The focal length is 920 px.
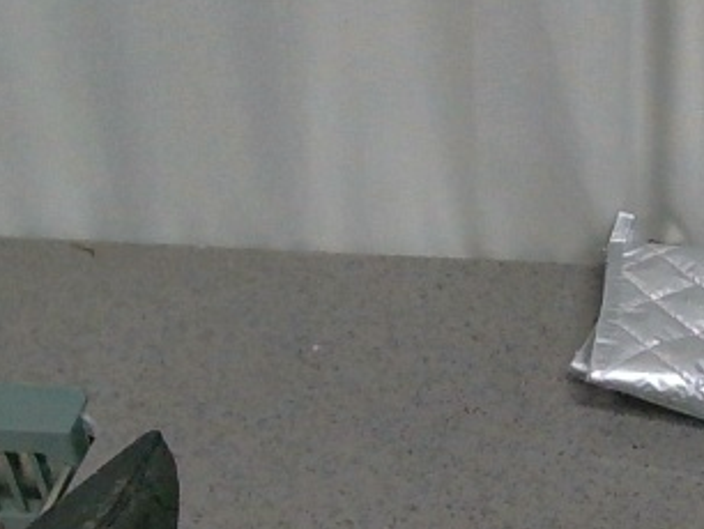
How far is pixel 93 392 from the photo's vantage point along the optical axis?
545 millimetres

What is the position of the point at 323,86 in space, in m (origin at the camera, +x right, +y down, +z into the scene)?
(-0.017, -0.115, 0.604)

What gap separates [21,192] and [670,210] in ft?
1.501

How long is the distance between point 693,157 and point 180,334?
350mm

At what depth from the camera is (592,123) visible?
582 mm

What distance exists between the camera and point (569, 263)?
2.095 ft

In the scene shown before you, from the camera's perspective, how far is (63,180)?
2.210 feet

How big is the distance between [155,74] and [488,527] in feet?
1.196

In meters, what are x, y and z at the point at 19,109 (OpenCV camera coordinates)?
(-0.222, -0.104, 0.650)

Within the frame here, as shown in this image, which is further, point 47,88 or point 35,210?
point 35,210

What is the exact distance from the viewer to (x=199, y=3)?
590 mm

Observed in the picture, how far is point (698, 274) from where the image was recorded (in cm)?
55.3

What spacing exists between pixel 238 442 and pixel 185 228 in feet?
0.724

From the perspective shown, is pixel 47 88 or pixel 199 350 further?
pixel 47 88

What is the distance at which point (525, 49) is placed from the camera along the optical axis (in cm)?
56.6

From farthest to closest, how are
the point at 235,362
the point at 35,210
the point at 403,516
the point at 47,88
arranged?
the point at 35,210 → the point at 47,88 → the point at 235,362 → the point at 403,516

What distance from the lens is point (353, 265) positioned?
0.647 meters

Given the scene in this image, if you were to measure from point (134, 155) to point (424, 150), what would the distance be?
20.0cm

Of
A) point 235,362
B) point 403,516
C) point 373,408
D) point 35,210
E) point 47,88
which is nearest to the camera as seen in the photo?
point 403,516

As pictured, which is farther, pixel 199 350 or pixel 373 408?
pixel 199 350

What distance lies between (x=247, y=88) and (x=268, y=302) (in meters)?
0.140

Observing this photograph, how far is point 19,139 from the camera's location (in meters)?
0.662

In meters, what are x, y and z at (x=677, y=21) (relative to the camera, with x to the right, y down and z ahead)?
(0.199, -0.149, 0.545)
